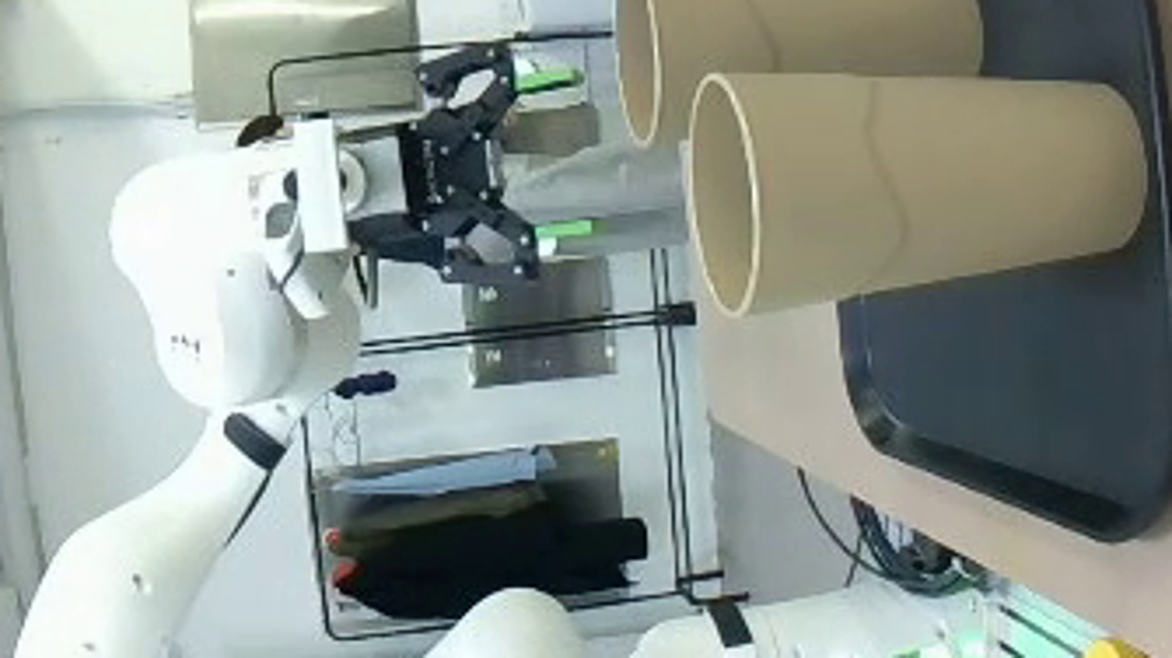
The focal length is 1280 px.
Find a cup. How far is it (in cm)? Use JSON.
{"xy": [830, 183], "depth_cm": 40.3}
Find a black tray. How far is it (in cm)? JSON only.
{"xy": [1033, 390], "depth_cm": 53.4}
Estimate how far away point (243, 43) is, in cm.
451.6
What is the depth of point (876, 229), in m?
0.41
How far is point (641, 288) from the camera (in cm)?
434.1
